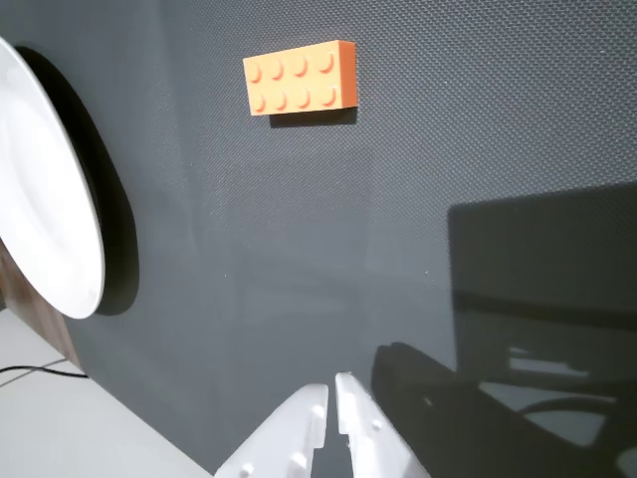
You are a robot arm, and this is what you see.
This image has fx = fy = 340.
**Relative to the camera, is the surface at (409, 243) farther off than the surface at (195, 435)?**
No

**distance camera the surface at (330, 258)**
12.3 centimeters

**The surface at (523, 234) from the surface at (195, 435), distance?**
25.1 centimeters

